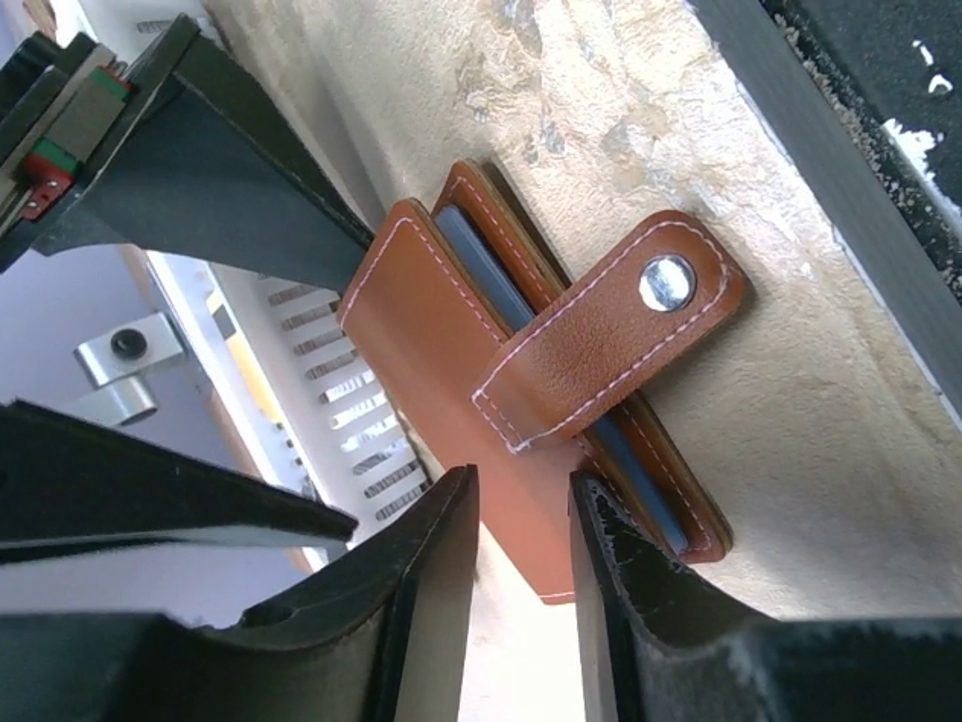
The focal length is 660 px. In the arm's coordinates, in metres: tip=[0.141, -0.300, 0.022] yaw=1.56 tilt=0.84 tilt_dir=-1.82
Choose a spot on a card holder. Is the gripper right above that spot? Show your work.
Card holder: at (489, 387)
Spot straight below the gripper: (541, 467)
Offset right in the image ≈ -0.011 m
Offset up in the image ≈ 0.020 m
Image right, in the arm's axes = (cos(yaw), sin(yaw)) = (cos(1.56), sin(1.56)) = (0.011, 1.000)
Image up, in the arm's axes = (-sin(yaw), cos(yaw)) = (-1.000, 0.011)
Move = offset right × image right + offset up × image up = -0.011 × (0.011, 1.000) + 0.020 × (-1.000, 0.011) = (-0.020, -0.011) m
New position = tip + move = (0.141, -0.300) + (-0.020, -0.011) = (0.121, -0.311) m
Length of the move = √((-0.020)² + (-0.011)²) = 0.023 m
Lined up (within 0.02 m)? 0.023 ≥ 0.02, so no
